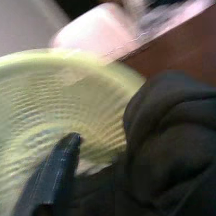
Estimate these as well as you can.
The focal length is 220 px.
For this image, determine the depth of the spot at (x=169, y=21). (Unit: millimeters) 896 millimeters
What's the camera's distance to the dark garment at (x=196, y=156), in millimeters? 69 millimeters
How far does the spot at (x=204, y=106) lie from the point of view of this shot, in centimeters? 7.4 centimeters
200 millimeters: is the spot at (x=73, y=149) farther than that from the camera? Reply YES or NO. NO
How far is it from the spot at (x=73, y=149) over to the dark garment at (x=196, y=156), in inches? 1.9 inches
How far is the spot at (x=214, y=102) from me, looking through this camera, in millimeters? 74 millimeters
